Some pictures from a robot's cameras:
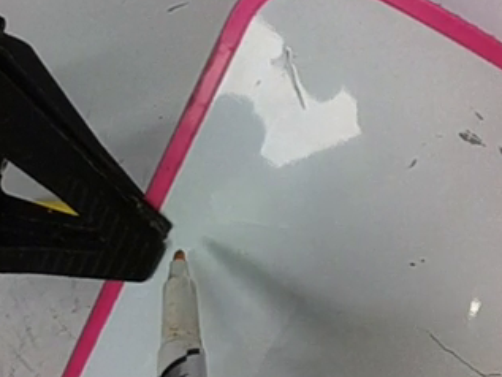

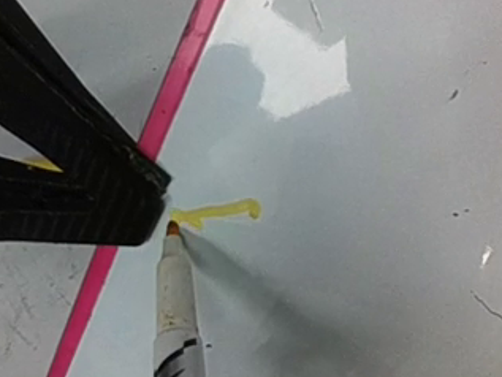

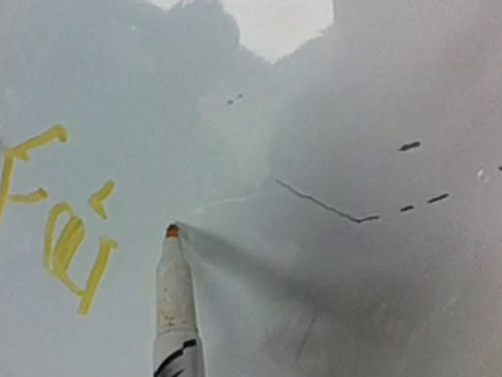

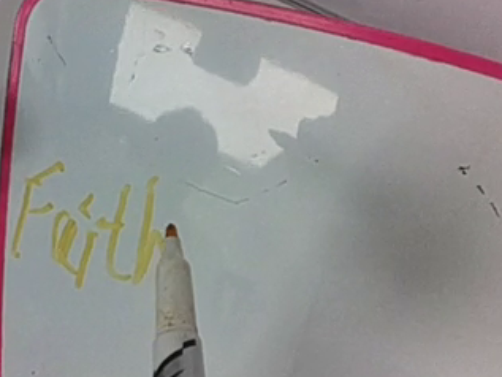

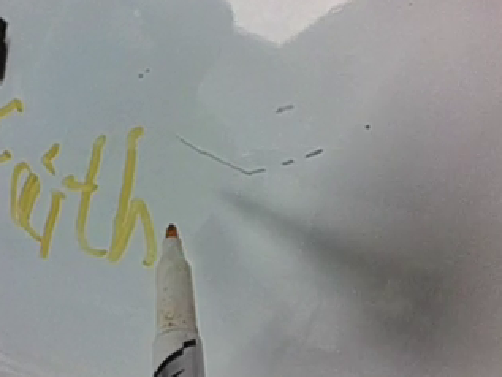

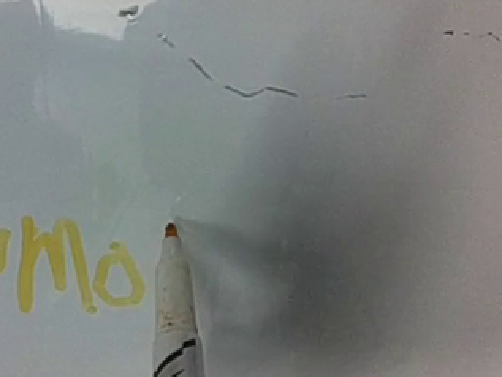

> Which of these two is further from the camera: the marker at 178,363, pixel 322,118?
pixel 322,118
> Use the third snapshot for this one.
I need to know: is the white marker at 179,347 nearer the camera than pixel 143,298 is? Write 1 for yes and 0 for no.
1
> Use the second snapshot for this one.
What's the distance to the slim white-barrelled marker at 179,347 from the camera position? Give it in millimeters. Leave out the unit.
100
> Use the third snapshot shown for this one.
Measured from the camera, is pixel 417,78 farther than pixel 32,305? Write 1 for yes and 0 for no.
0
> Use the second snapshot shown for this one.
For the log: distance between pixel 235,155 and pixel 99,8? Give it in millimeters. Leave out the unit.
367
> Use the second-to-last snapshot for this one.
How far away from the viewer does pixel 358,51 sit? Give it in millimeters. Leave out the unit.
123
